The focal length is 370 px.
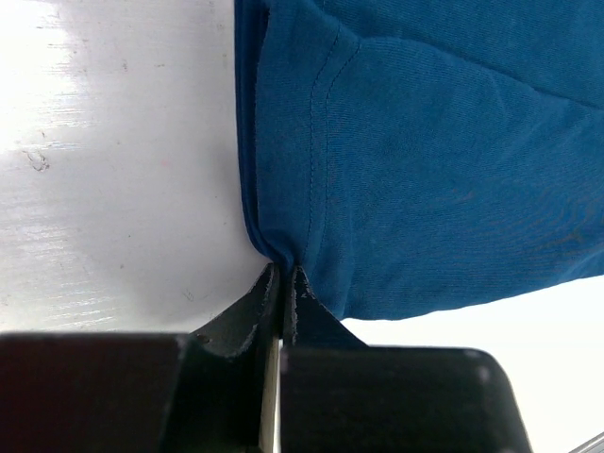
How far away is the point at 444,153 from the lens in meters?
0.15

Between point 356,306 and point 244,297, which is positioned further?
point 356,306

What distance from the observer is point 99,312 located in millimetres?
130

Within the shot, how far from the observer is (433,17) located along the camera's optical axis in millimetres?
133

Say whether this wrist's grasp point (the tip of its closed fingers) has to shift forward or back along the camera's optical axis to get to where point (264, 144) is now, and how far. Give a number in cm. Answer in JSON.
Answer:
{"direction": "back", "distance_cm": 2.2}

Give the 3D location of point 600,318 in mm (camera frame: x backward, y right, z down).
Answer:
(-312, 257, 77)

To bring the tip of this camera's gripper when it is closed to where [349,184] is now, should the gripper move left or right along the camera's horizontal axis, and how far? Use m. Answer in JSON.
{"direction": "right", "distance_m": 0.025}

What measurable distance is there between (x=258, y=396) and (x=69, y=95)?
0.09m

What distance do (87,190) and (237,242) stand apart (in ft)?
0.17

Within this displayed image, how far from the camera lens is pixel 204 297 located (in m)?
0.14

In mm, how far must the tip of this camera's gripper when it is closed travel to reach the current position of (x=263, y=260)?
10

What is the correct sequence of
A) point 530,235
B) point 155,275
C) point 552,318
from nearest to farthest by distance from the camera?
point 155,275, point 530,235, point 552,318

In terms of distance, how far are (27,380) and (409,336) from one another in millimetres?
204

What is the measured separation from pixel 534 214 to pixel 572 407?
1.014 feet

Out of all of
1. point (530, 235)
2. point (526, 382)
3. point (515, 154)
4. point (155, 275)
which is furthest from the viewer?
point (526, 382)

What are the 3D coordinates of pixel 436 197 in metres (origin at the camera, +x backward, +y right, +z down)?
(-0.166, 0.061, -0.014)

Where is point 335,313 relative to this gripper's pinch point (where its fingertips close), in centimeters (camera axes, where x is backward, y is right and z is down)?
(-2.2, 2.2, 2.2)

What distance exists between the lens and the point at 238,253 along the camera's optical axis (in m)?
0.14

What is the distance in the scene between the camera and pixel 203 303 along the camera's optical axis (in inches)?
5.74

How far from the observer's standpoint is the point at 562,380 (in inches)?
13.37

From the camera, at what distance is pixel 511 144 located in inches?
6.52

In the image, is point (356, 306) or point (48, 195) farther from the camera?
point (356, 306)

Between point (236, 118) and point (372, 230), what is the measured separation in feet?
0.25

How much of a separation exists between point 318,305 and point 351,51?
8.3 centimetres

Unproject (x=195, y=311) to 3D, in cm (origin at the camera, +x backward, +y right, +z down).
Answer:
(-14.6, -4.1, 3.3)

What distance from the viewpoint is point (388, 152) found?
0.15 m
